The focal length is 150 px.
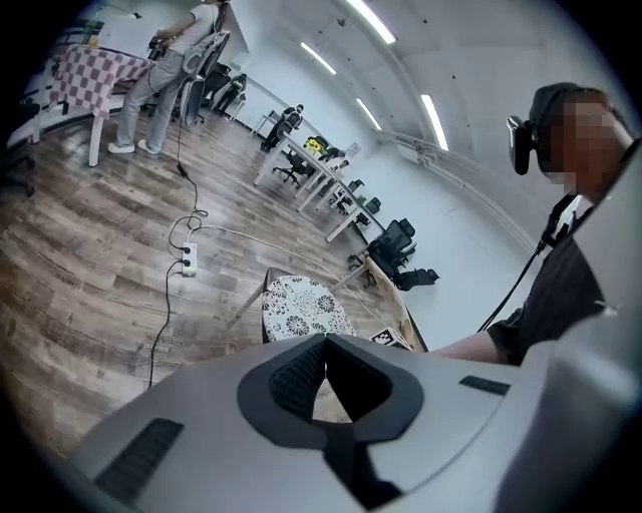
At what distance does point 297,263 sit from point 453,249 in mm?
3262

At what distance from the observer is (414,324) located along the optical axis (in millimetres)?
2717

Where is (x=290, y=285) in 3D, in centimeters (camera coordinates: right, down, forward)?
(-13.2, 10.2, 57.0)

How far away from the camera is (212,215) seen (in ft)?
3.29

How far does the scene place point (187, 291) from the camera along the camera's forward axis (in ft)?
1.96

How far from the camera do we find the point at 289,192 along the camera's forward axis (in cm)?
257.1

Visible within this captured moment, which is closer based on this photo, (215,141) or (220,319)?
(220,319)

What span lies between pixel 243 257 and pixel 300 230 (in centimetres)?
100.9

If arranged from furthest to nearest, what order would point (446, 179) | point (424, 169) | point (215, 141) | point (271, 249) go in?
point (424, 169) > point (446, 179) > point (215, 141) > point (271, 249)

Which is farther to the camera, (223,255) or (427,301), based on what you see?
(427,301)

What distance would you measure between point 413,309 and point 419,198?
2868mm

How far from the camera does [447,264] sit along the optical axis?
2671mm

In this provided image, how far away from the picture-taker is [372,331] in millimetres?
1612

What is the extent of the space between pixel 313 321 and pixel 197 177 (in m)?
1.63

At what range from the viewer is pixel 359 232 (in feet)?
14.87

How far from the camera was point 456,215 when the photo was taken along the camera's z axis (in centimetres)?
277.9

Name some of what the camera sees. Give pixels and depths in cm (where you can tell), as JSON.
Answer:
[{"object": "standing person", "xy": [166, 69]}, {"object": "power strip", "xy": [187, 264], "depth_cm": 63.2}, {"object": "cushion", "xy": [301, 311], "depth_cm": 53.0}]

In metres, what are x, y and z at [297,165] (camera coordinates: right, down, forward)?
(-0.529, -1.817, 2.660)
